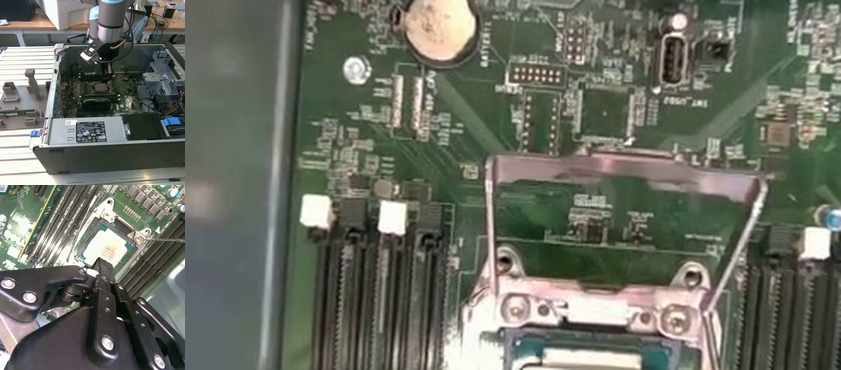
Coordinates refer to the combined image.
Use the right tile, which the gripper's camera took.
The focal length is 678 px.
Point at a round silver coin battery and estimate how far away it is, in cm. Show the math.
Pixel: (440, 25)
Edges: (411, 47), (471, 5)
Size in the image = √((471 − 411)² + (47 − 5)²) = 73 px
Real size ≈ 2.1 cm
Distance = focal length × real size / size in the image = 678 × 2.1 / 73 = 19.5 cm
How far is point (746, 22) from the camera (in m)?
0.201
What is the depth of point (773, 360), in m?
0.202
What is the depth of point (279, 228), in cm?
19.4
